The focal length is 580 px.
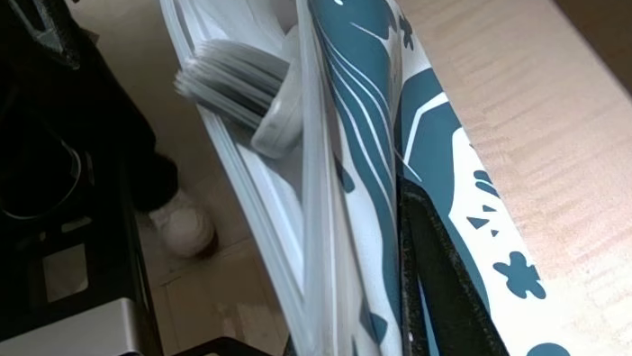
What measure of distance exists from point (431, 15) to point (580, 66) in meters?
0.10

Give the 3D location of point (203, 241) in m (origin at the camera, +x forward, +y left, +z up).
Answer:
(1.299, 0.252, -0.144)

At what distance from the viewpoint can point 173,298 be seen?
1.26 meters

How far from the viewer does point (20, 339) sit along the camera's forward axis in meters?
0.50

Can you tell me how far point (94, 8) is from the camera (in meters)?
1.95

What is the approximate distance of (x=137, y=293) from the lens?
0.51m

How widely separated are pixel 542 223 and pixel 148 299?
1.183ft

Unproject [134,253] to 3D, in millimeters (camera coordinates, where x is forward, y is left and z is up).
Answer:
(540, 170, -71)

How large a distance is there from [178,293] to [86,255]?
745 millimetres

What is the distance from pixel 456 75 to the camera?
1.204ft

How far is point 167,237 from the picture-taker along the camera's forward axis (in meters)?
1.33

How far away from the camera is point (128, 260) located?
20.90 inches

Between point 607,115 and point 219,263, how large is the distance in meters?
1.04

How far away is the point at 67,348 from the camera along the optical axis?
0.48 m

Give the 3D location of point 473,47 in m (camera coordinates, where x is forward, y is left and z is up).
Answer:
(0.375, -0.102, 0.084)

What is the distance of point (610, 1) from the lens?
36.7 centimetres
